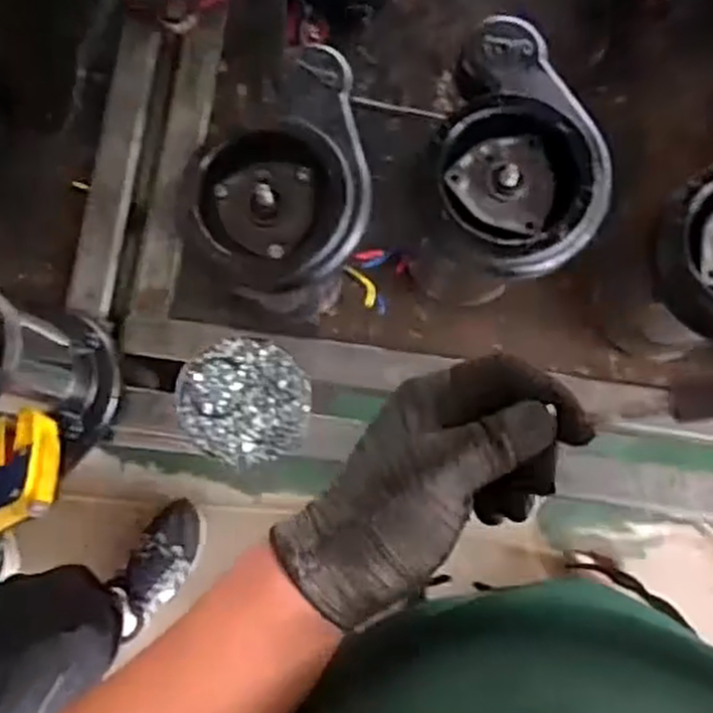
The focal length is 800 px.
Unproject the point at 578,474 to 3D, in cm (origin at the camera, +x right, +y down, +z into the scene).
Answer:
(18.8, 10.0, 69.5)

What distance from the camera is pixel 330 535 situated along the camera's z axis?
0.362 metres

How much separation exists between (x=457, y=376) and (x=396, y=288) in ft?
0.997

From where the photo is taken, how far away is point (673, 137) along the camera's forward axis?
71.1 centimetres

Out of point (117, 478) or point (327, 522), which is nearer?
point (327, 522)

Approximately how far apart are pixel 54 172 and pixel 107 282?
0.111 meters

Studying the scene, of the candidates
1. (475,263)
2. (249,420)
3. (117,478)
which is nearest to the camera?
(475,263)

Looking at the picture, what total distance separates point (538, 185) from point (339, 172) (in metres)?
0.129

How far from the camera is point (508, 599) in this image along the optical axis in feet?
1.381

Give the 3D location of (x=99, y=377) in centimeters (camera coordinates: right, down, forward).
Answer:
(-21.2, 1.7, 64.3)

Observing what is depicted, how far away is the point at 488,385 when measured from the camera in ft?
1.243

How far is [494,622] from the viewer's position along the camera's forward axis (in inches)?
15.43

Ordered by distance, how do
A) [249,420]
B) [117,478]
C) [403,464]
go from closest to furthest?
[403,464]
[249,420]
[117,478]

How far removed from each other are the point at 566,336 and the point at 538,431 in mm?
330

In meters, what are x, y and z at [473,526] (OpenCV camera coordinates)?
(0.198, 0.291, 1.389)

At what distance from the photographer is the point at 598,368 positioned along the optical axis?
26.66 inches

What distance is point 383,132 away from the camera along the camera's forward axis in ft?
2.316

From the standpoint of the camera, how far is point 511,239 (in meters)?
0.503

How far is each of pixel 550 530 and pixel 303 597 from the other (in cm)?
116.7

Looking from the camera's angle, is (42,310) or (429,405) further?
(42,310)

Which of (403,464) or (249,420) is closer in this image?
(403,464)

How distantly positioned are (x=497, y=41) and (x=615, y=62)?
0.836 feet

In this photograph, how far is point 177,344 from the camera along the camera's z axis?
0.672m
